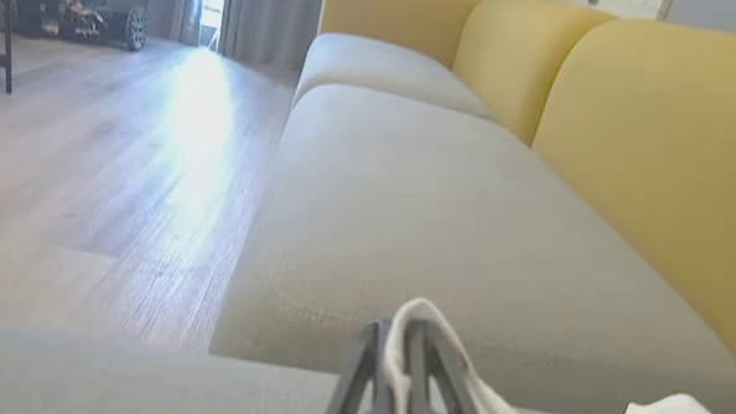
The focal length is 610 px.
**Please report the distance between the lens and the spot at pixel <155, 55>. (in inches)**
122.5 in.

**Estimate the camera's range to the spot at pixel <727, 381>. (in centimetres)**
61.1 cm.

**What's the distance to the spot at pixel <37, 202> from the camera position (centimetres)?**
133.8 cm.

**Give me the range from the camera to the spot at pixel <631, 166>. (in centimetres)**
106.3 cm.

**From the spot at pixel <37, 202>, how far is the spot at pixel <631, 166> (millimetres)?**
1209 mm.

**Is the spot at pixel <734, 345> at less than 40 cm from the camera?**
No.

